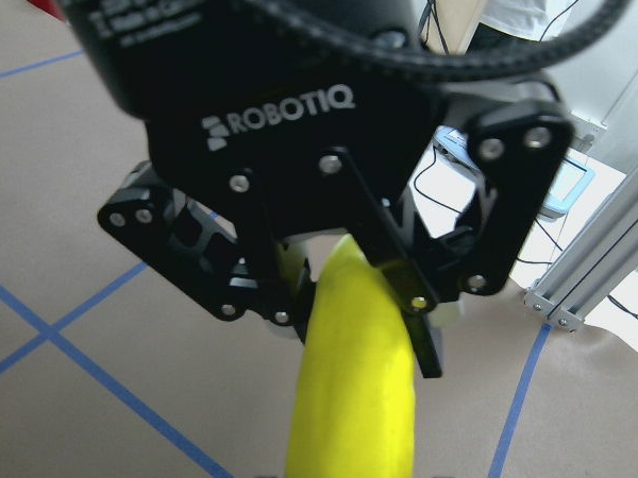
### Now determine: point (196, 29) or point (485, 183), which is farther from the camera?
Point (485, 183).

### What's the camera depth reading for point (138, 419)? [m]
About 0.409 metres.

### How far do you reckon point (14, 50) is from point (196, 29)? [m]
About 0.830 metres.

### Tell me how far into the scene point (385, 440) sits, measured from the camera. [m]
About 0.136 metres.

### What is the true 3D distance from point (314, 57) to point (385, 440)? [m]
About 0.101 metres.

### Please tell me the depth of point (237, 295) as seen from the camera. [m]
About 0.166 metres.

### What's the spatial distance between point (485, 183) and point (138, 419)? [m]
About 0.382 metres.

